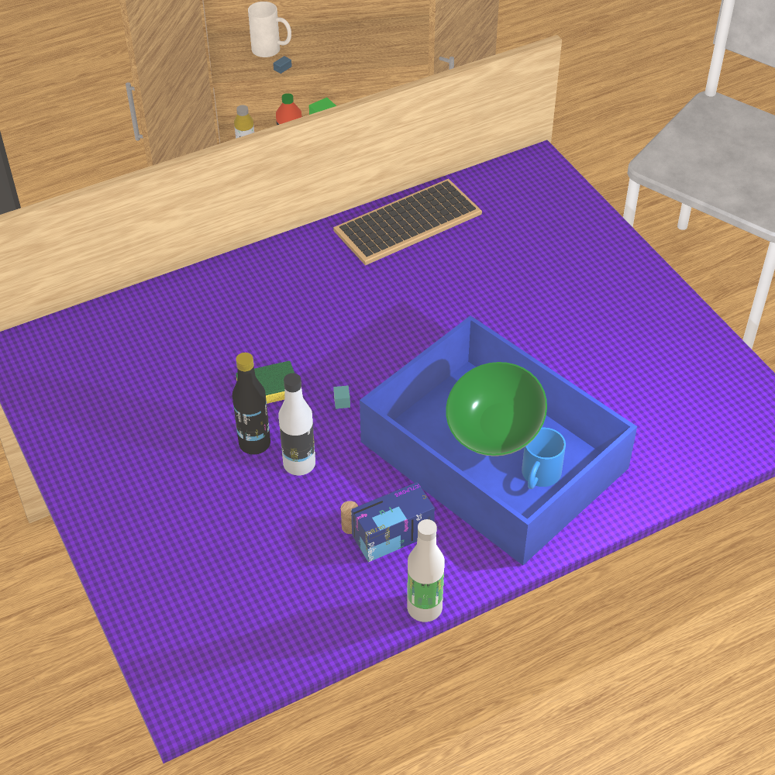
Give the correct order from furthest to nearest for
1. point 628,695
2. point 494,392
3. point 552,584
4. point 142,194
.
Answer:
point 552,584 > point 628,695 > point 142,194 > point 494,392

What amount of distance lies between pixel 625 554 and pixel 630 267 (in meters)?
0.687

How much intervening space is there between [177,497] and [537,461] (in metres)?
0.656

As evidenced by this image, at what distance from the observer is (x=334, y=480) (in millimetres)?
2500

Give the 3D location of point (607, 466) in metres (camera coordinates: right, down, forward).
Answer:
(0.392, 0.140, 2.423)

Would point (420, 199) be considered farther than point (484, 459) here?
Yes

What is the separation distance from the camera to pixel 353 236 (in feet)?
9.566

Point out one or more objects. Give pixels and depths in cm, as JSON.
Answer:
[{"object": "bottle", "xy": [425, 575], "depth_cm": 219.5}]

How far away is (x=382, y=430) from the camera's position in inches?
97.33

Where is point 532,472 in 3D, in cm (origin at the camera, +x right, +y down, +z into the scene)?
(25.7, 15.1, 242.1)

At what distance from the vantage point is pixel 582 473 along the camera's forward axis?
2356mm

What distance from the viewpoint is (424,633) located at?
228.7cm

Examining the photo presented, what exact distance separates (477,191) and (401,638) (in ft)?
3.801

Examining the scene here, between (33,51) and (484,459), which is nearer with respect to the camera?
(484,459)

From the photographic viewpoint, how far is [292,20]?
3.505 meters

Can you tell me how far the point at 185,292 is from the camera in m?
2.829

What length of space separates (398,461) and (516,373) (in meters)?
0.268

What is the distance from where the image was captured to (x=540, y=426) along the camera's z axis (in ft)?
7.885
